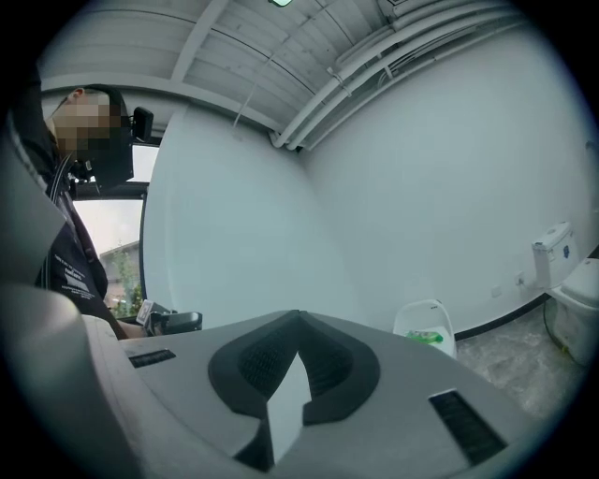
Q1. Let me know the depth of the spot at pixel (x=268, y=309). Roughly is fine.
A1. 0.82 meters

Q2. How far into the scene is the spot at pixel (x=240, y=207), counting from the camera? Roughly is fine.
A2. 1.02 meters

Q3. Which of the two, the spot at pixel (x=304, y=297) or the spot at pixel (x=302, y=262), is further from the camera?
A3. the spot at pixel (x=302, y=262)

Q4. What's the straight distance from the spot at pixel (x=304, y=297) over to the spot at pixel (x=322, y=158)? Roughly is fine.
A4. 2.10 meters

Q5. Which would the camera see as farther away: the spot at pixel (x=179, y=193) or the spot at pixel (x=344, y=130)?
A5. the spot at pixel (x=344, y=130)

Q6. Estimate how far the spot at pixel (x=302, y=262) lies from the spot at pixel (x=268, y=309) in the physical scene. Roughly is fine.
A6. 0.51 meters

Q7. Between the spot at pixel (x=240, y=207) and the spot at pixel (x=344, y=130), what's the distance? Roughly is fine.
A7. 2.02 meters

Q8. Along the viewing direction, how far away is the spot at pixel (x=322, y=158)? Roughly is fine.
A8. 2.13 meters

